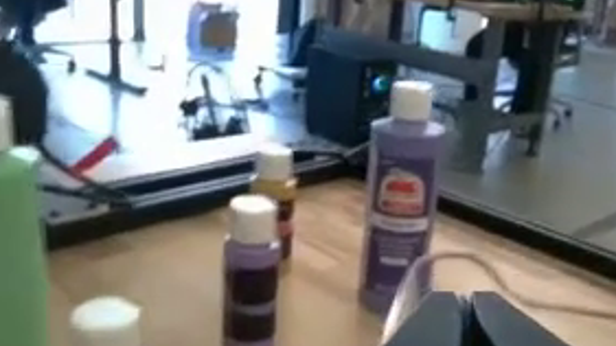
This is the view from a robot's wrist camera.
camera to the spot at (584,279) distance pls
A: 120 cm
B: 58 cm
B

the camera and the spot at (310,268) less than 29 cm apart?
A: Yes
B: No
B

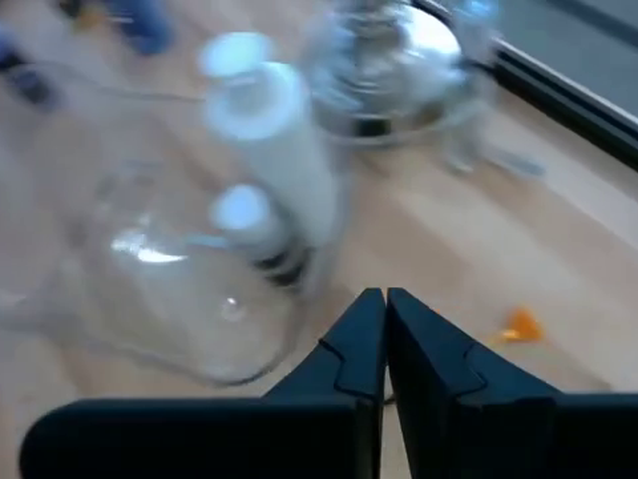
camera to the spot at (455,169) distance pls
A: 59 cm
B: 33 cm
B

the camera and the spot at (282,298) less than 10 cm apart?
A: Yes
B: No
B

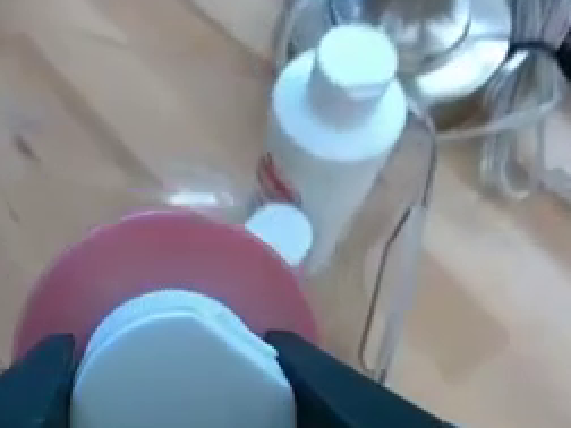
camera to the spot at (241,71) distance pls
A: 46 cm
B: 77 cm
A

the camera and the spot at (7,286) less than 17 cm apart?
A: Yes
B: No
B

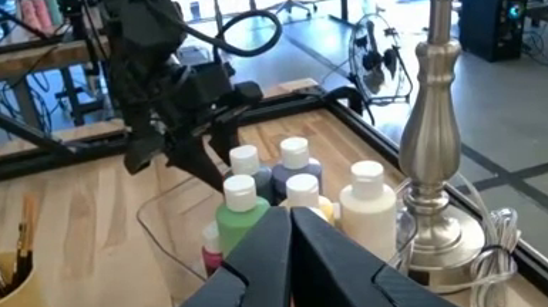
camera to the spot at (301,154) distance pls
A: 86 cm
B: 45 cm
B

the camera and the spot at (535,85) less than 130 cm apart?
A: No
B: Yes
A

